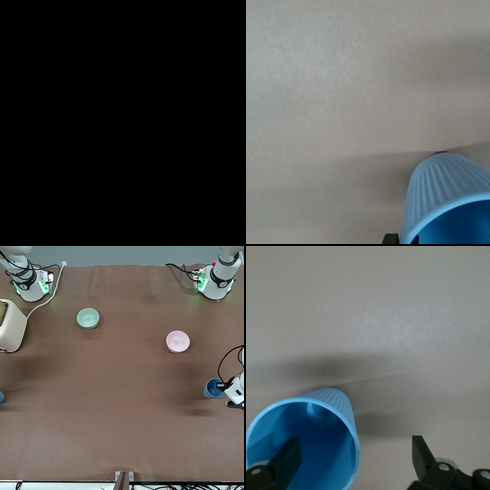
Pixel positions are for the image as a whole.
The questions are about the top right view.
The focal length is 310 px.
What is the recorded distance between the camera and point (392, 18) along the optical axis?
21.5 centimetres

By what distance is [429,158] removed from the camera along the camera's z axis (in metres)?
0.221

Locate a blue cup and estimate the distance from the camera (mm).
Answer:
(487, 242), 196 mm

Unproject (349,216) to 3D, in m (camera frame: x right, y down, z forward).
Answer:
(-0.015, 0.077, 0.247)

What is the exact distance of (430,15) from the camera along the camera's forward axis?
0.211 m

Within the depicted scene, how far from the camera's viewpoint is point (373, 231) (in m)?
0.247

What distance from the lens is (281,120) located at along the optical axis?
23.9 centimetres

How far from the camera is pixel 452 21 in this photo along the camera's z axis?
8.25 inches

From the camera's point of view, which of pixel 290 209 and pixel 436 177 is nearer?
pixel 436 177

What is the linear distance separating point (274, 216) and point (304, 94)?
0.338 ft

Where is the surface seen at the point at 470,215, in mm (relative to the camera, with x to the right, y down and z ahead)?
(81, 74, 228)

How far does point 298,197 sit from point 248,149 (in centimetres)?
5.3

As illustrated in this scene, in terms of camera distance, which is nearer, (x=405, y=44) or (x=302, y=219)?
(x=405, y=44)

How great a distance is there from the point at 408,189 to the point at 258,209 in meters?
0.126

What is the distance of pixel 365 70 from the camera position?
0.224m

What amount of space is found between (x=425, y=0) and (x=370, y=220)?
0.562 feet

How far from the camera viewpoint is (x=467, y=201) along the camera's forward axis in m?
0.124

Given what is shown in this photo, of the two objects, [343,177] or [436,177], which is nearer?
[436,177]
